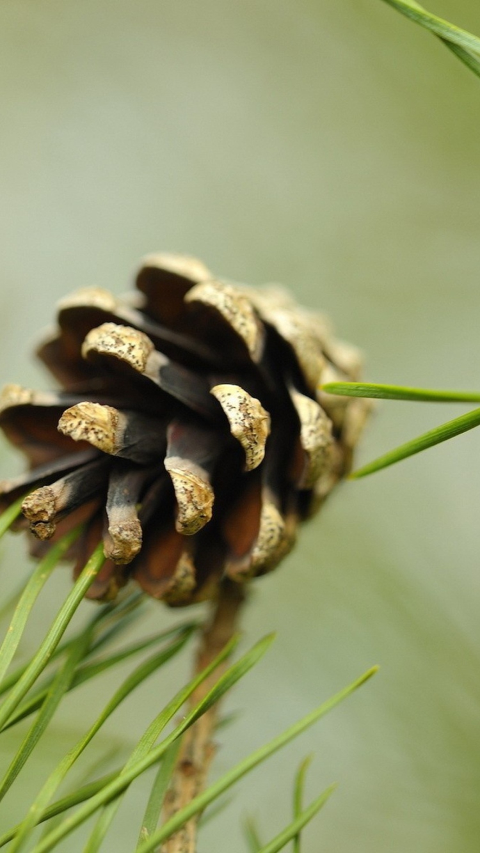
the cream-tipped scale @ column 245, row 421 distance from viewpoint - 0.109 m
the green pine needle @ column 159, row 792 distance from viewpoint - 0.103 m
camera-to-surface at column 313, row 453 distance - 0.117 m
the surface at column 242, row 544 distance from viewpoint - 0.120 m
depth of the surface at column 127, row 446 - 0.113 m
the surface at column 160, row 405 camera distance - 0.124 m
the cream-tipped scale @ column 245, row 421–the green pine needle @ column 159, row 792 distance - 0.038 m
